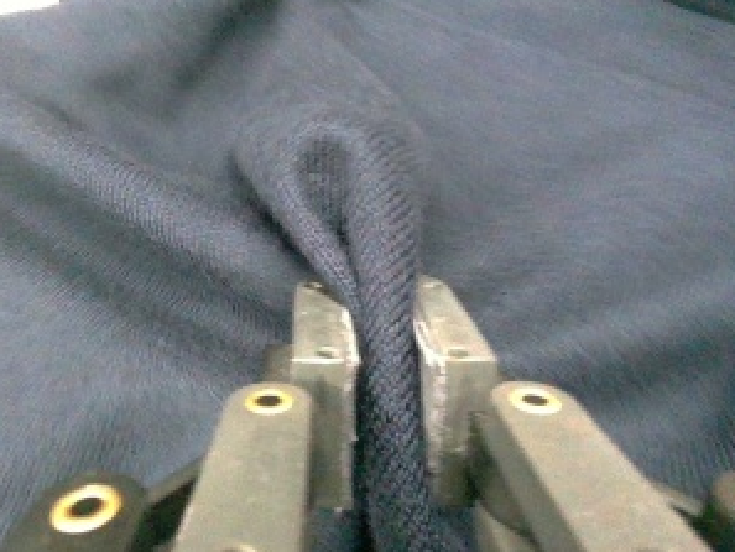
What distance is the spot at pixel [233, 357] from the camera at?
11.4 cm
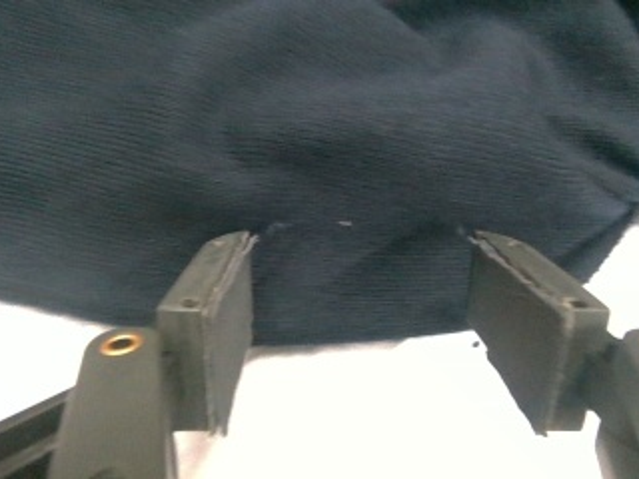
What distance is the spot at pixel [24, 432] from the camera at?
6.2 cm
